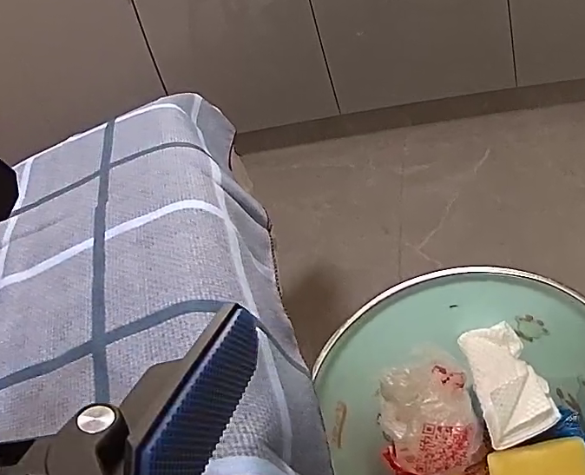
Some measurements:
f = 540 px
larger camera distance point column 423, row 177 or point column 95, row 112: point column 95, row 112
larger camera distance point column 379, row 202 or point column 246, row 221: point column 379, row 202
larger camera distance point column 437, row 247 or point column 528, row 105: point column 528, row 105
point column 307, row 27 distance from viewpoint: 1.140 m
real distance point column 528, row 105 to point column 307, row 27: 0.562 m
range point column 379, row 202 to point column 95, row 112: 0.844 m
